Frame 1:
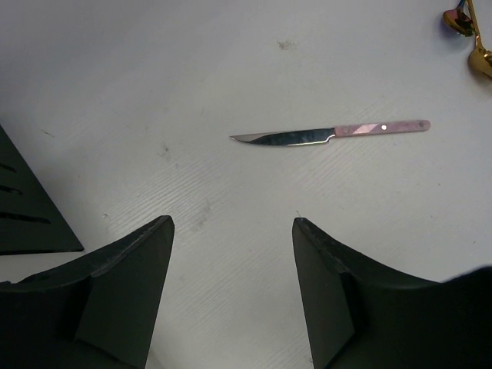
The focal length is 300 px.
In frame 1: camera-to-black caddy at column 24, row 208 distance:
25.7 centimetres
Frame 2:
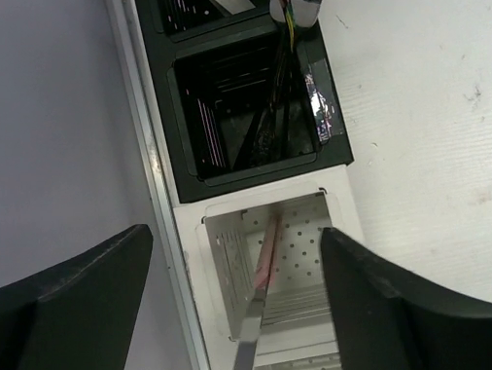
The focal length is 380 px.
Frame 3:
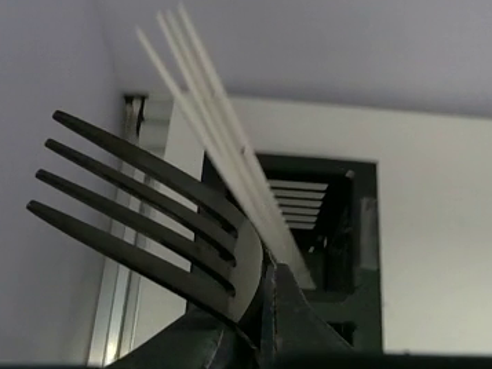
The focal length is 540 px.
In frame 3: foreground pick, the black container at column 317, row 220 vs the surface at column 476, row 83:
the black container at column 317, row 220
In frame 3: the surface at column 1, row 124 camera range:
28.2 centimetres
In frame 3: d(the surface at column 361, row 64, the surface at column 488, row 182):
15.6 centimetres
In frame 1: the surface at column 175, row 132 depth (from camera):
33.9 centimetres
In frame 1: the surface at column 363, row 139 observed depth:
34.8 centimetres
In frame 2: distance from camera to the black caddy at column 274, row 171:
22.3 centimetres
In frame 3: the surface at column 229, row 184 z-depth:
31.1 centimetres
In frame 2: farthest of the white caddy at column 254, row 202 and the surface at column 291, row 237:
the surface at column 291, row 237
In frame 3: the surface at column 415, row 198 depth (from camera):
46.4 centimetres
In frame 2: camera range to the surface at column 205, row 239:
23.0 centimetres
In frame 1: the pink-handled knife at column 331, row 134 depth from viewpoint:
34.7 centimetres
